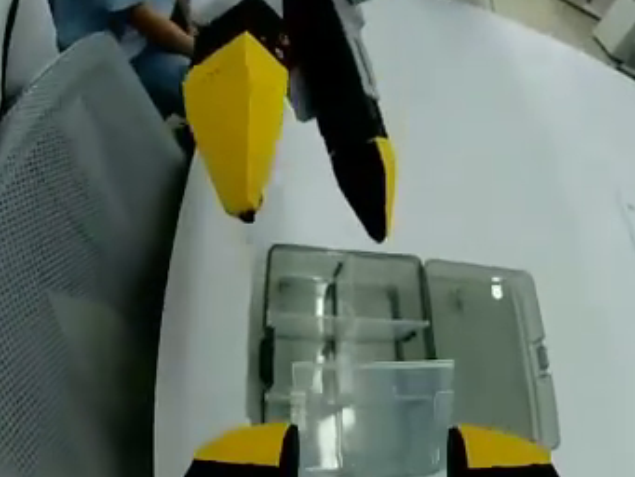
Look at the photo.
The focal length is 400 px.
Question: How much distance separates the camera from pixel (x=334, y=194)? Round it.
Answer: 36 centimetres

Question: I need to know: is pixel (x=388, y=256) nearer the camera than pixel (x=529, y=148) is?
Answer: yes

Question: Q: distance between pixel (x=118, y=239) and pixel (x=529, y=148)? Round it.
Answer: 48 centimetres

Question: Let me check the distance from pixel (x=334, y=194) to pixel (x=617, y=51). Round it.
Answer: 381 centimetres

Question: I'd like the distance from the camera to pixel (x=67, y=204). Round it.
Answer: 23 centimetres

Question: From where the camera stands, is pixel (x=617, y=51) or pixel (x=511, y=431) closer?
Answer: pixel (x=511, y=431)

Question: Judge whether pixel (x=118, y=239) lies more than 50 centimetres away from the camera.
Answer: no

Question: Determine the distance from pixel (x=388, y=256) to pixel (x=67, y=204). Round it.
Answer: 24 centimetres

